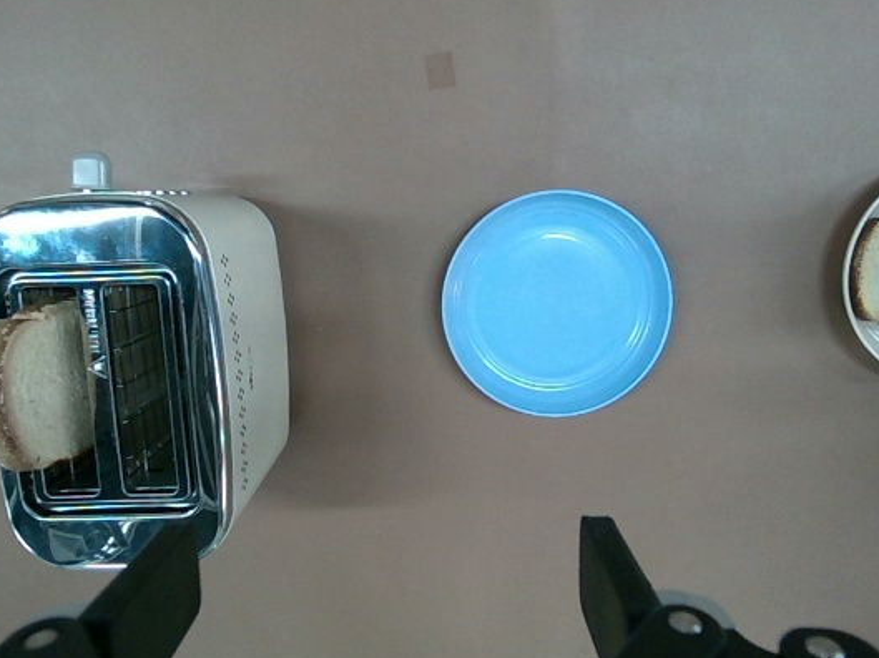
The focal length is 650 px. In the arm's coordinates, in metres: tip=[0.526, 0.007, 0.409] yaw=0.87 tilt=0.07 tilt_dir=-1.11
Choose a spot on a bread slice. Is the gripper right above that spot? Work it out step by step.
Bread slice: pixel (35, 404)
Where the gripper would land: (436, 283)
Error right in the image ≈ -0.237 m
Error up in the image ≈ -0.037 m
Image right, in the arm's axes = (cos(yaw), sin(yaw)) = (cos(0.87), sin(0.87)) = (0.645, 0.764)
Image up, in the arm's axes = (-sin(yaw), cos(yaw)) = (-0.764, 0.645)
Move = error right * image right + error up * image up = -0.237 * (0.645, 0.764) + (-0.037) * (-0.764, 0.645) = (-0.125, -0.205) m
Goal = tip + move = (0.526, 0.007) + (-0.125, -0.205) = (0.401, -0.198) m
Distance to move = sqrt((-0.125)^2 + (-0.205)^2) = 0.240 m
Lined up (within 0.02 m)? 0.240 >= 0.02, so no
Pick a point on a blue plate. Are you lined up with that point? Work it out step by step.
Blue plate: pixel (555, 284)
Where the gripper would land: (436, 283)
Error right in the image ≈ 0.106 m
Error up in the image ≈ -0.001 m
Image right, in the arm's axes = (cos(yaw), sin(yaw)) = (cos(0.87), sin(0.87)) = (0.645, 0.764)
Image up, in the arm's axes = (-sin(yaw), cos(yaw)) = (-0.764, 0.645)
Move = error right * image right + error up * image up = 0.106 * (0.645, 0.764) + (-0.001) * (-0.764, 0.645) = (0.069, 0.080) m
Goal = tip + move = (0.526, 0.007) + (0.069, 0.080) = (0.595, 0.087) m
Distance to move = sqrt(0.069^2 + 0.080^2) = 0.106 m
Lined up (within 0.02 m)? 0.106 >= 0.02, so no
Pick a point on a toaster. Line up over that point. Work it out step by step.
Toaster: pixel (171, 273)
Where the gripper would land: (436, 283)
Error right in the image ≈ -0.158 m
Error up in the image ≈ 0.037 m
Image right, in the arm's axes = (cos(yaw), sin(yaw)) = (cos(0.87), sin(0.87)) = (0.645, 0.764)
Image up, in the arm's axes = (-sin(yaw), cos(yaw)) = (-0.764, 0.645)
Move = error right * image right + error up * image up = -0.158 * (0.645, 0.764) + 0.037 * (-0.764, 0.645) = (-0.130, -0.097) m
Goal = tip + move = (0.526, 0.007) + (-0.130, -0.097) = (0.396, -0.090) m
Distance to move = sqrt((-0.130)^2 + (-0.097)^2) = 0.162 m
Lined up before the move (within 0.02 m)? 0.162 >= 0.02, so no
